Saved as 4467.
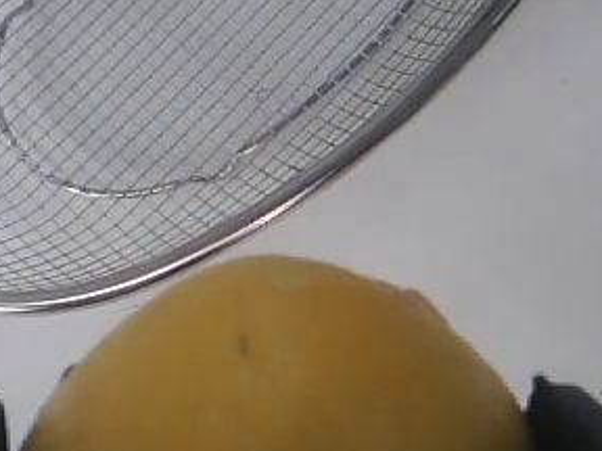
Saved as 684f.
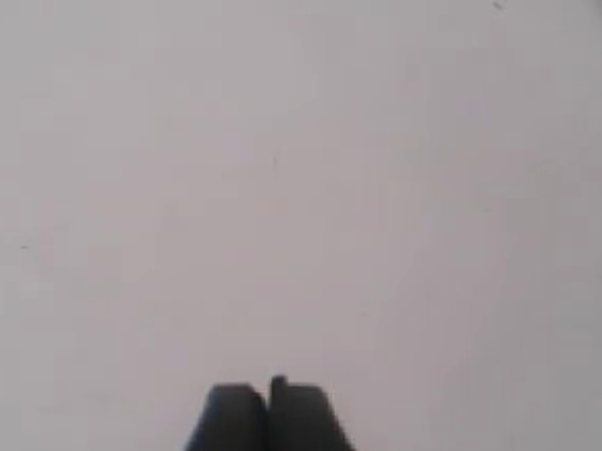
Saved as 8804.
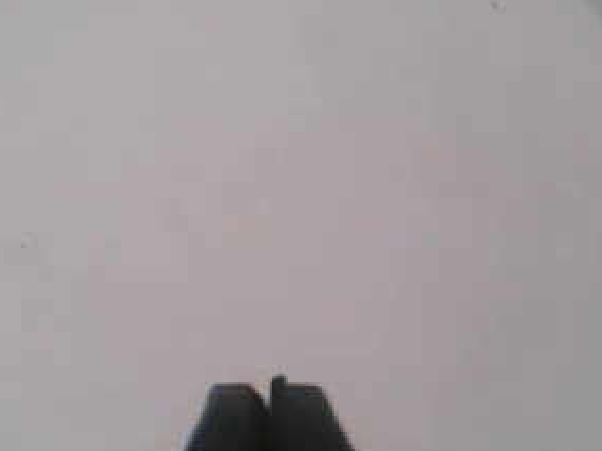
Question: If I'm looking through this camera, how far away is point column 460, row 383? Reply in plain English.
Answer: Seen from the camera, point column 460, row 383 lies at a depth of 28 centimetres.

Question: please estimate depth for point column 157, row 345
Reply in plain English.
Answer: In this image, the depth of point column 157, row 345 is roughly 29 centimetres.

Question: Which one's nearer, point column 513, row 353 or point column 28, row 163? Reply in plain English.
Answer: Of the two, point column 513, row 353 and point column 28, row 163, the one nearest the camera is point column 513, row 353.

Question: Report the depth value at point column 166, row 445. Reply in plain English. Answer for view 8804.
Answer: Point column 166, row 445 has a depth from the camera of 27 centimetres.

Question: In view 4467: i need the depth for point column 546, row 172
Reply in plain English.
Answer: From the lens, point column 546, row 172 is about 32 centimetres away.

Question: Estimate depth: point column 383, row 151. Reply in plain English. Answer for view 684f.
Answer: The z-distance from the camera to point column 383, row 151 is 35 centimetres.

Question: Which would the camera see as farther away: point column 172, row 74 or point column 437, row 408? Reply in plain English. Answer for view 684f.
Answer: Of point column 172, row 74 and point column 437, row 408, the more distant from the viewpoint is point column 172, row 74.

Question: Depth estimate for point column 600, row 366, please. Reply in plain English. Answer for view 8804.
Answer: Seen from the camera, point column 600, row 366 lies at a depth of 28 centimetres.

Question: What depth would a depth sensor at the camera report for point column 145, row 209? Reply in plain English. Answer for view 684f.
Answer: Along the camera's viewing axis, point column 145, row 209 is 33 centimetres out.

